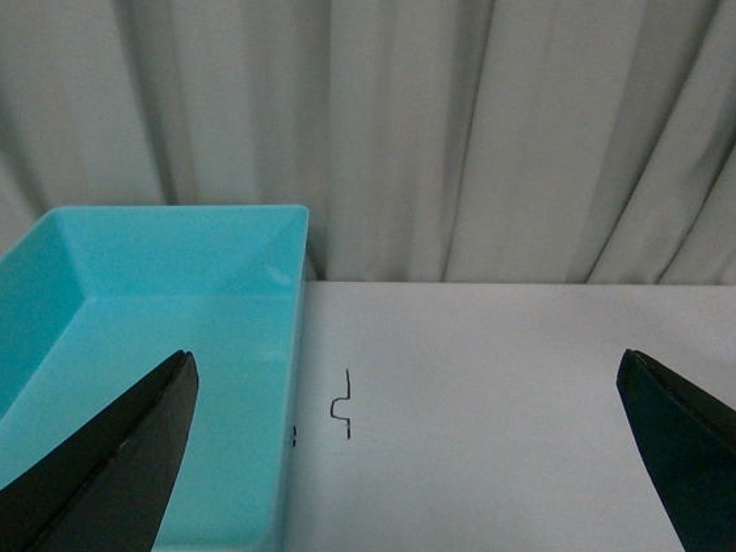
Input: Which side would I find the open turquoise bin near 105,342 on relative to my fingers, left or right?
Output: left
Input: how to center the jaws on the small dark squiggle near 349,382? left or right, up or down, how much
Use millimeters. No need to be exact. Spell it out.
Output: left: eleven millimetres, down: two hundred fifty-four millimetres
Input: What's the camera's distance to the open turquoise bin near 105,342? Use millimeters. No need to be exact. Spell it out.
Output: four hundred seventy-four millimetres
Input: Distance from the jaw tips to the small dark squiggle near 349,382 along the approach axis? Use millimeters. No need to be exact. Spell it out.
Output: two hundred forty-nine millimetres
